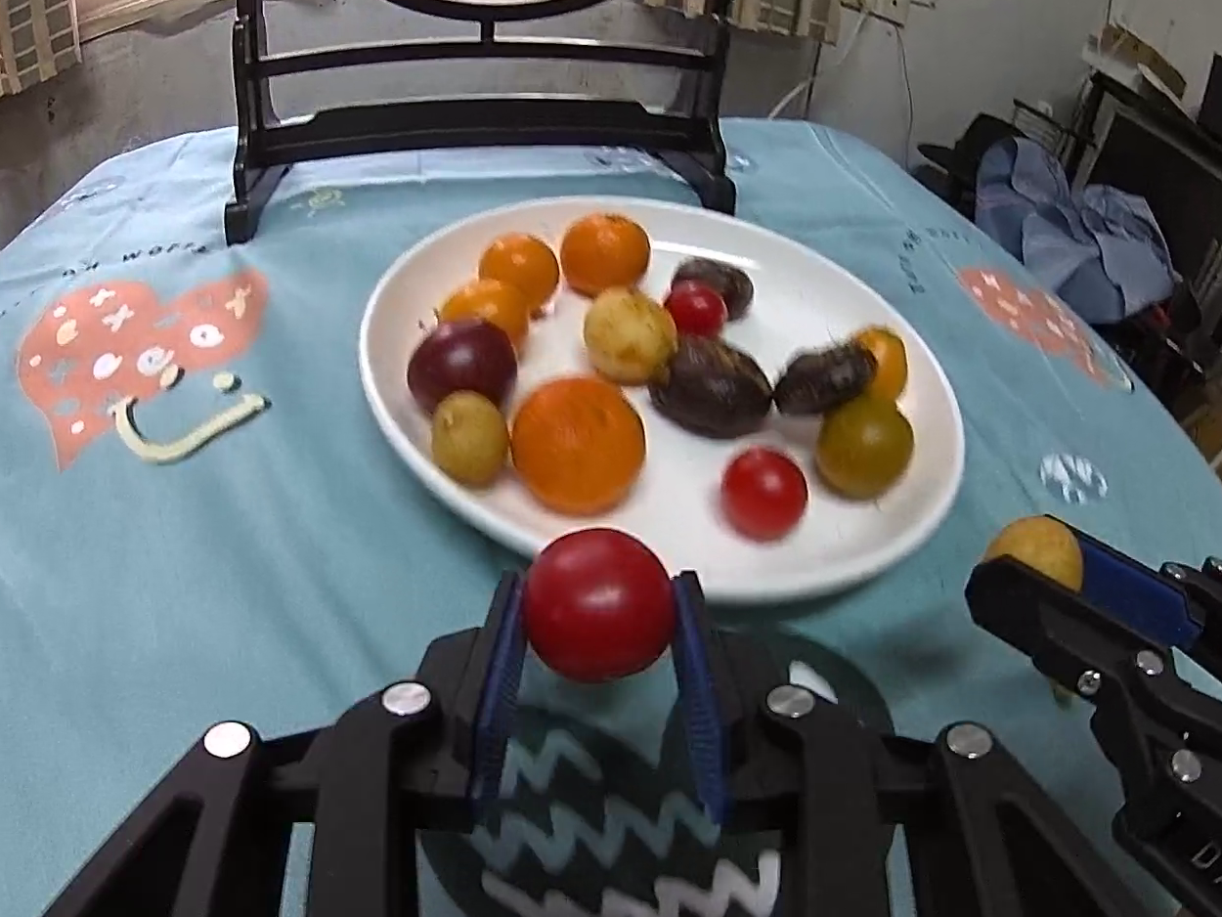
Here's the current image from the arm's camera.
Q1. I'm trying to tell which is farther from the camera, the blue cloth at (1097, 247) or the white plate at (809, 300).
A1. blue cloth

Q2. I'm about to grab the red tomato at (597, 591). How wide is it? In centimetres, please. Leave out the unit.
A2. 2.8

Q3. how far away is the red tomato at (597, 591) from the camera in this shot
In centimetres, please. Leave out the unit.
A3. 10.4

